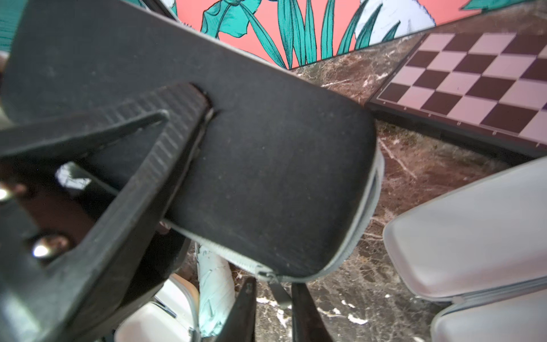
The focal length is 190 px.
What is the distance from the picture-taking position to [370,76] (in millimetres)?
374

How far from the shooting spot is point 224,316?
277mm

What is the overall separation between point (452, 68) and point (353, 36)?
0.242 meters

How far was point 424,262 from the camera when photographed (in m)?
0.199

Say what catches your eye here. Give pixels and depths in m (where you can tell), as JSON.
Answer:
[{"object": "black sleeve", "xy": [281, 177]}, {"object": "open pale sleeve", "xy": [473, 231], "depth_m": 0.189}]

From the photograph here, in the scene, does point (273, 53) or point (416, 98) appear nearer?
point (416, 98)

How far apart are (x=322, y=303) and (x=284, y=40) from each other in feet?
1.802

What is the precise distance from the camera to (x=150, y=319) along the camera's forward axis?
1.174ft

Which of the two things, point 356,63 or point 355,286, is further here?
point 356,63

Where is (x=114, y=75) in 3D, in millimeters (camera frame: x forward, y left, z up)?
(75, 61, 37)

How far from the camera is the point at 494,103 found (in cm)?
22.2

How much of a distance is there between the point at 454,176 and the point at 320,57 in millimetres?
409

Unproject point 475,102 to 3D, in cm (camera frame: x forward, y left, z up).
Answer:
(23.3, -24.9, 8.3)

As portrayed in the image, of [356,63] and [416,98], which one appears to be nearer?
[416,98]

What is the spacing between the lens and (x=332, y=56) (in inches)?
19.34

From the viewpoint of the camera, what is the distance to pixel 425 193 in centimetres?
24.4

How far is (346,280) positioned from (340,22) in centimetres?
48.1

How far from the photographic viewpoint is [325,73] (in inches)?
17.56
